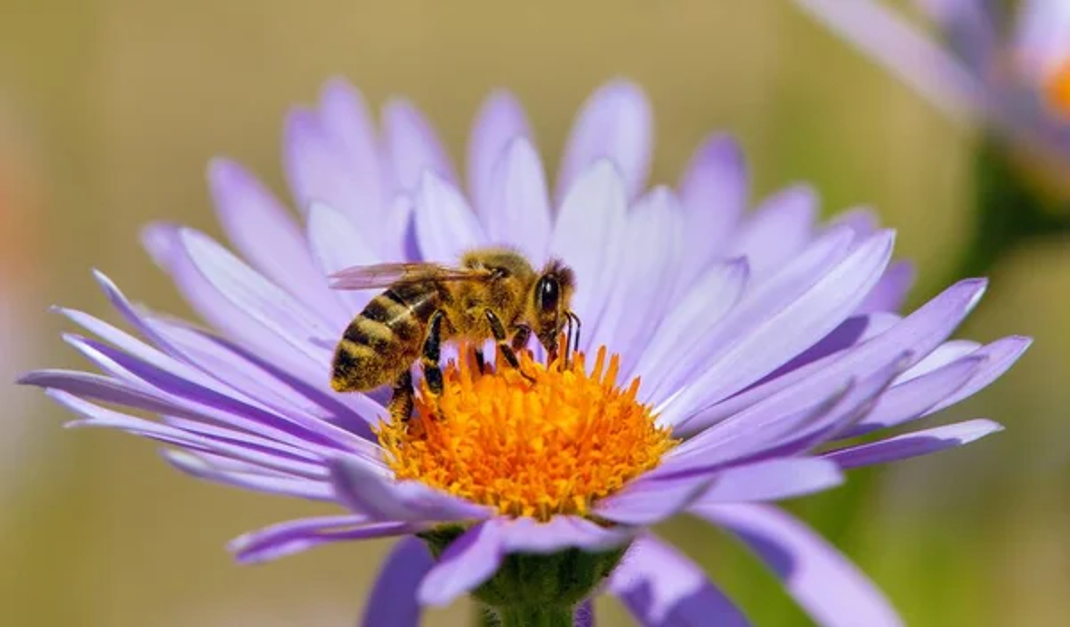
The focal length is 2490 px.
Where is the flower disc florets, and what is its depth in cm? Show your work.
Pixel: (528, 437)
Opposite edges: (382, 440), (667, 430)
Span in the image = √((667 − 382)² + (440 − 430)²) = 285 px
Actual span ≈ 1.5 cm
Depth = focal length × actual span / span in the image = 2490 × 1.5 / 285 = 13.1 cm
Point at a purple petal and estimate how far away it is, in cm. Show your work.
Pixel: (177, 405)
Opposite edges: (24, 376), (370, 444)
Span in the image = √((370 − 24)² + (444 − 376)²) = 353 px
Actual span ≈ 1.7 cm
Depth = focal length × actual span / span in the image = 2490 × 1.7 / 353 = 12.0 cm
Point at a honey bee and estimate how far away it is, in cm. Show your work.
Pixel: (448, 317)
Opposite edges: (337, 346), (575, 285)
Span in the image = √((575 − 337)² + (346 − 285)²) = 246 px
Actual span ≈ 1.4 cm
Depth = focal length × actual span / span in the image = 2490 × 1.4 / 246 = 14.2 cm
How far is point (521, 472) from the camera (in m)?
0.131
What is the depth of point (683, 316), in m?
0.142
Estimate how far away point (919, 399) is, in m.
0.116
